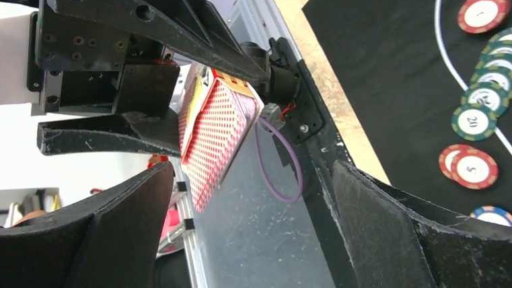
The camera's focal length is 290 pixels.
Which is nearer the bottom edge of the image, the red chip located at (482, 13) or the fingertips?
the fingertips
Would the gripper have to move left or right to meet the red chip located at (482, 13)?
right
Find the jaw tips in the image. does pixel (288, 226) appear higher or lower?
lower
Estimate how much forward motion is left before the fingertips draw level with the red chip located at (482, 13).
about 20.7 cm
